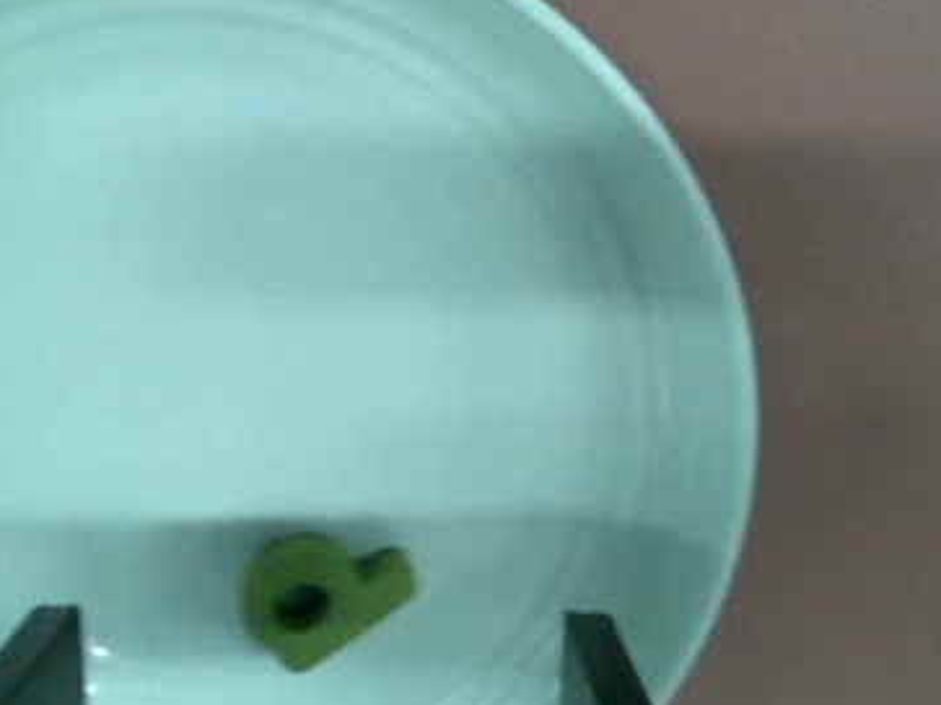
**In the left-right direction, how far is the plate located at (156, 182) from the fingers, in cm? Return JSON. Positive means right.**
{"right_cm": -3.1}

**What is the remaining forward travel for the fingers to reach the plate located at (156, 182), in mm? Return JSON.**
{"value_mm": 22}

